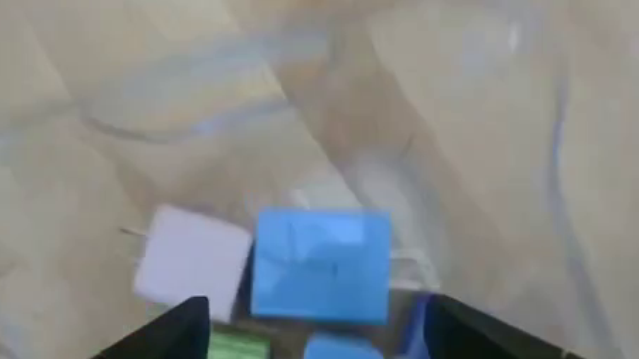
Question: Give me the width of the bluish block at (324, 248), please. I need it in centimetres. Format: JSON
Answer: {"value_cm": 5.2}

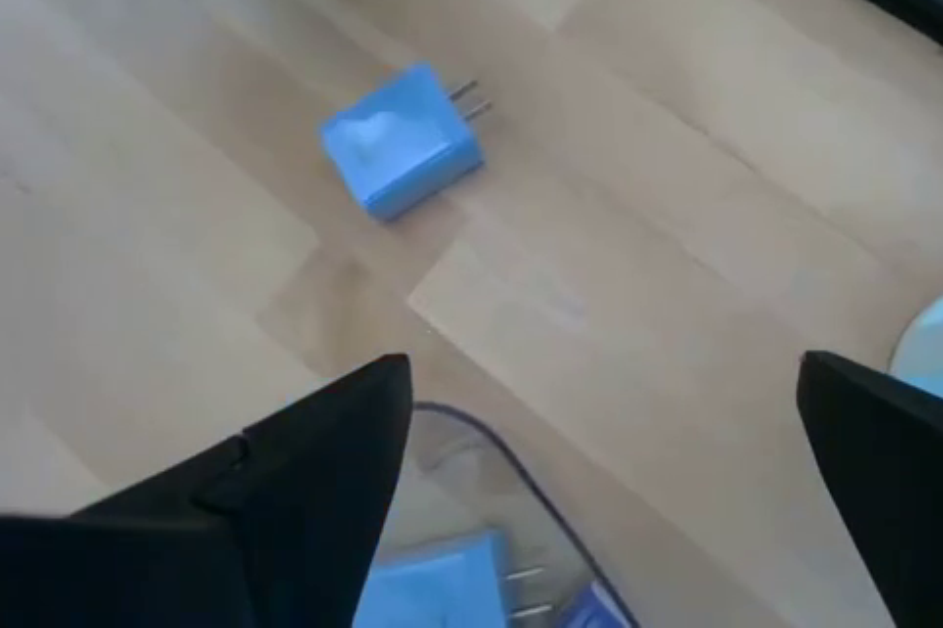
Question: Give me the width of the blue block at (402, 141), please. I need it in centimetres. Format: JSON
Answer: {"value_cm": 5.4}

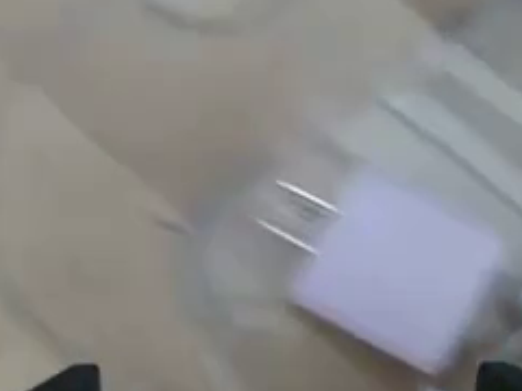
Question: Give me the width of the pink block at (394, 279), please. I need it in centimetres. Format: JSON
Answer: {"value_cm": 4.2}

